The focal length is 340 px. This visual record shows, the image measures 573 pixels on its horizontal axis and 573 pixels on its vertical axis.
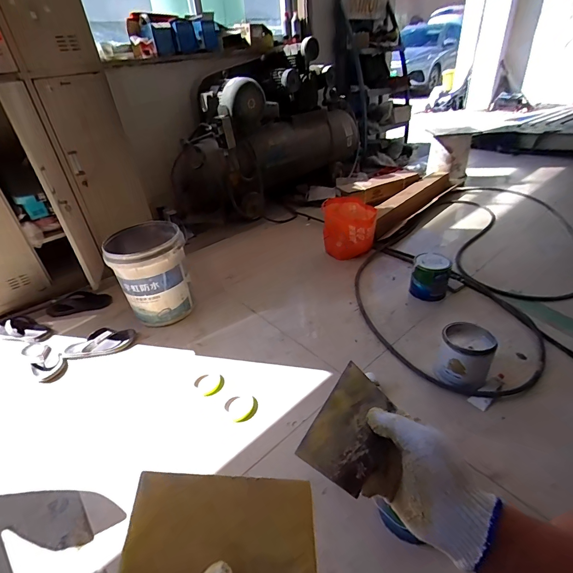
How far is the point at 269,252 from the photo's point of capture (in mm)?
2270

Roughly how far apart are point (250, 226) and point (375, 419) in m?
2.021

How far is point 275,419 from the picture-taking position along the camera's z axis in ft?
3.503

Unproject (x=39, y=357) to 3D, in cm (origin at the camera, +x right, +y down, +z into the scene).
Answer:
(-98.1, 28.1, 136.9)

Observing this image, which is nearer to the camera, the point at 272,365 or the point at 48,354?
the point at 272,365

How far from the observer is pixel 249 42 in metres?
2.261

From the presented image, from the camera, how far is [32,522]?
0.890 meters

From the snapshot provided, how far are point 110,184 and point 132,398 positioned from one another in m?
1.119

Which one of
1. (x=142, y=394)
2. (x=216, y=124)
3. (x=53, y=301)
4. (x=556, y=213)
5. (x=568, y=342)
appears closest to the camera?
(x=142, y=394)

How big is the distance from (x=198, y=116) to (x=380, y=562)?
2519 mm

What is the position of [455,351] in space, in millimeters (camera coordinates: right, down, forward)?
(529, 202, 1076)

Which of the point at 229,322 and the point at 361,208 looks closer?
the point at 229,322

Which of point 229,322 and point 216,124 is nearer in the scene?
point 229,322

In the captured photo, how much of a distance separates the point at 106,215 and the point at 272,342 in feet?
3.675

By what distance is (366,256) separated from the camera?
1923 millimetres

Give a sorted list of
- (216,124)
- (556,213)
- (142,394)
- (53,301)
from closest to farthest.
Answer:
1. (142,394)
2. (53,301)
3. (216,124)
4. (556,213)

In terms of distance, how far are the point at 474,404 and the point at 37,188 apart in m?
1.951

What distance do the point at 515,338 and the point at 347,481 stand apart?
1.236 metres

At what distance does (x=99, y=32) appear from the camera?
1.904 metres

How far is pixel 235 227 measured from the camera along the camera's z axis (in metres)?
2.308

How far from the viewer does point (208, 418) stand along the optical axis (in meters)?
1.107

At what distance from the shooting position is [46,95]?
1.460 metres

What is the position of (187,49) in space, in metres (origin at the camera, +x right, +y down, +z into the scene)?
(-0.596, -1.433, 2.078)
